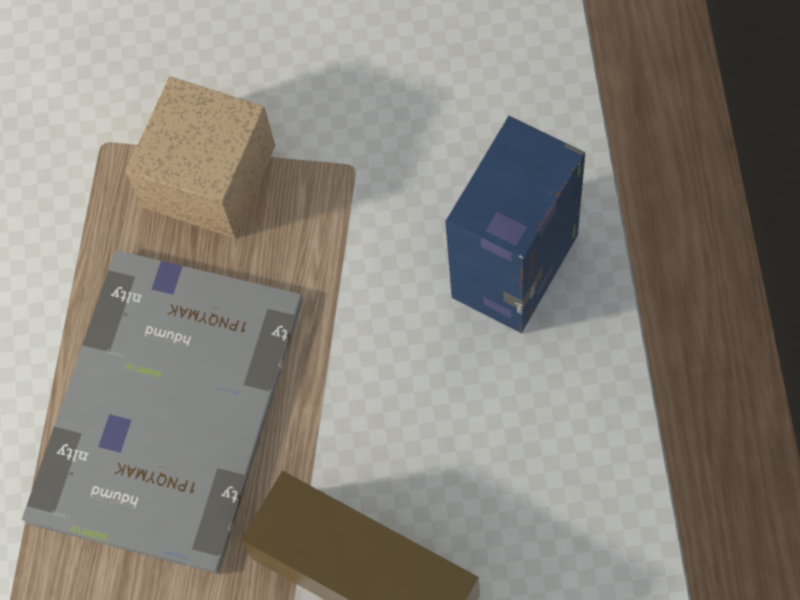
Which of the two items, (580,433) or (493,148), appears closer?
(493,148)

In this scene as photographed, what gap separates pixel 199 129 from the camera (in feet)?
4.82

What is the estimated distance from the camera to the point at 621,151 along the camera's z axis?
99.42 inches

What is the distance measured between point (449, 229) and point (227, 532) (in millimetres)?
292

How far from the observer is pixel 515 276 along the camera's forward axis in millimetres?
1363

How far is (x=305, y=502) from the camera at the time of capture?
4.479 ft

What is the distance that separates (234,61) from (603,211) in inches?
13.30

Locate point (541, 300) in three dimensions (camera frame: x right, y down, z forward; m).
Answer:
(0.113, 0.000, 1.482)

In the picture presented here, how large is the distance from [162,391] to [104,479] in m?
0.08

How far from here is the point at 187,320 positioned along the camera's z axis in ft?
4.86

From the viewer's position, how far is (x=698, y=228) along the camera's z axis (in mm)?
2480

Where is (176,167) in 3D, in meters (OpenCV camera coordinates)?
(-0.175, -0.104, 1.458)

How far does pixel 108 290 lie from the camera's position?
4.897 ft

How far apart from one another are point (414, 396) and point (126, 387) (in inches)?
8.93

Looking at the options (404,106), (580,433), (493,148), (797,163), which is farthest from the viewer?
(797,163)

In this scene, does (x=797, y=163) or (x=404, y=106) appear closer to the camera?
(x=404, y=106)

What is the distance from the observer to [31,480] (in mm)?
1454

